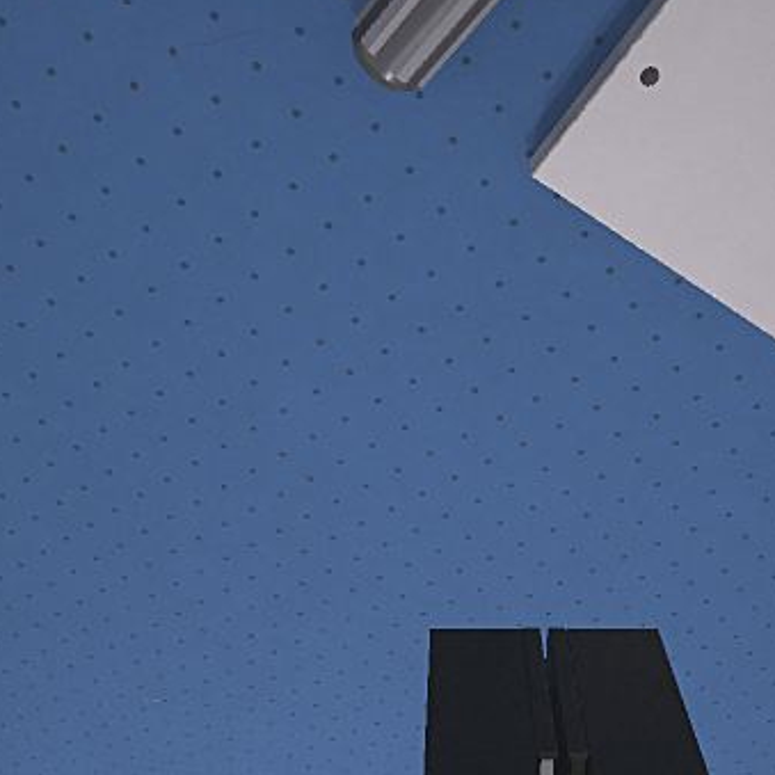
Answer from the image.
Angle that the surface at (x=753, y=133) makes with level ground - 0 degrees
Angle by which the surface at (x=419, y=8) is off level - 7 degrees
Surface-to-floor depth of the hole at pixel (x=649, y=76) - 0.5 centimetres
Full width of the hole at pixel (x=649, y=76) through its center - 0.5 centimetres
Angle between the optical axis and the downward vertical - 39 degrees
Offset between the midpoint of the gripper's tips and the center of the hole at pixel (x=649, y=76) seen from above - 3.7 centimetres
